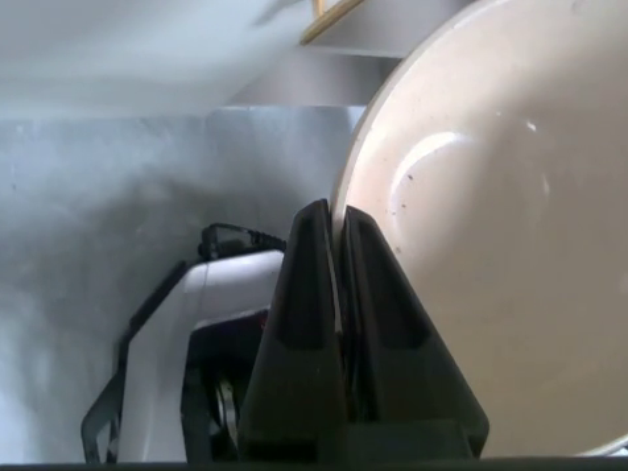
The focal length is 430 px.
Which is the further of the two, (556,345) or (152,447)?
(152,447)

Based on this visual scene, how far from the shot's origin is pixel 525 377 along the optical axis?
18.0 cm

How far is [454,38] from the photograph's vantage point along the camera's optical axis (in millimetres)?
142

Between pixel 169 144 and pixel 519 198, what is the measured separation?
71.9 centimetres

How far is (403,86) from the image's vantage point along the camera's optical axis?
0.469 feet

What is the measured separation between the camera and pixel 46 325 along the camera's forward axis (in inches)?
28.11

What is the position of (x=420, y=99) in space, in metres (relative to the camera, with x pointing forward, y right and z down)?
(0.161, 0.039, -0.051)

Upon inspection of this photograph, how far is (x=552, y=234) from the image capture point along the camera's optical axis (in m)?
0.192

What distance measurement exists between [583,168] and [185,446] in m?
0.645

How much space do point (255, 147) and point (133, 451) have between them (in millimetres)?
583

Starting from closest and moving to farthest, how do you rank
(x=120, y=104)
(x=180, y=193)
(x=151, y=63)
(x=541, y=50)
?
(x=541, y=50) → (x=151, y=63) → (x=120, y=104) → (x=180, y=193)

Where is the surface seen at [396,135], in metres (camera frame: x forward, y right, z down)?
(0.167, 0.032, -0.039)

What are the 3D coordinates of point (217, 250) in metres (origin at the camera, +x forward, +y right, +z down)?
(0.652, -0.149, 0.022)

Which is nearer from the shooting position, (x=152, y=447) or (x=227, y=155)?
(x=152, y=447)

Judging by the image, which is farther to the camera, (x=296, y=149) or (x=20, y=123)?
(x=296, y=149)

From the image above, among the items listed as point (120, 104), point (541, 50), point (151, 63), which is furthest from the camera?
point (120, 104)

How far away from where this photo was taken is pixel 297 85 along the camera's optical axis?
0.762 m

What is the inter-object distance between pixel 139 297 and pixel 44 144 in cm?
30.6

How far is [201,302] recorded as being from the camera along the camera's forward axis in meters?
0.621

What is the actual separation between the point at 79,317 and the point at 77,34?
555mm

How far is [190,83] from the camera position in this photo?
521mm

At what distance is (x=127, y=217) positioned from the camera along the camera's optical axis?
0.766 metres

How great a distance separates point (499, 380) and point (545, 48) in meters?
0.130
